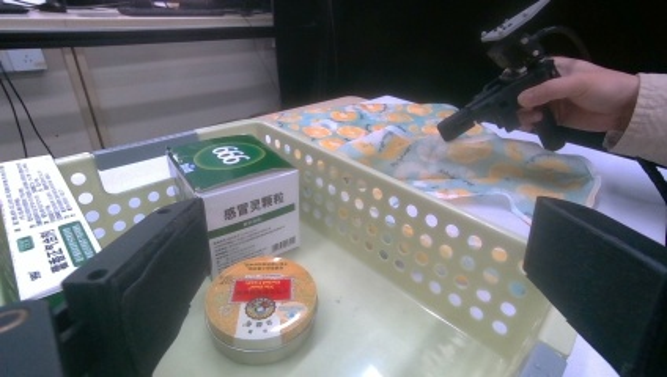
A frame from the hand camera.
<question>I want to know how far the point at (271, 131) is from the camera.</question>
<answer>I'd say 32.0 centimeters.</answer>
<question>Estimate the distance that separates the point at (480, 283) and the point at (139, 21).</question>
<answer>It comes to 141.8 centimeters.</answer>
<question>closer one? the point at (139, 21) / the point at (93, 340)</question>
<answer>It looks like the point at (93, 340) is nearer.</answer>
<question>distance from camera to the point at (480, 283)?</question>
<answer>Around 20.7 centimeters.</answer>
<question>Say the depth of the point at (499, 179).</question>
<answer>Somewhere near 41.3 centimeters.</answer>
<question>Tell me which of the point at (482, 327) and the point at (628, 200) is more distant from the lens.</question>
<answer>The point at (628, 200) is farther.</answer>
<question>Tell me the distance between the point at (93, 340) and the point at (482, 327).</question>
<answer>~21.7 centimeters</answer>
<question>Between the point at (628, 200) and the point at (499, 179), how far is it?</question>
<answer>I get 14.9 centimeters.</answer>
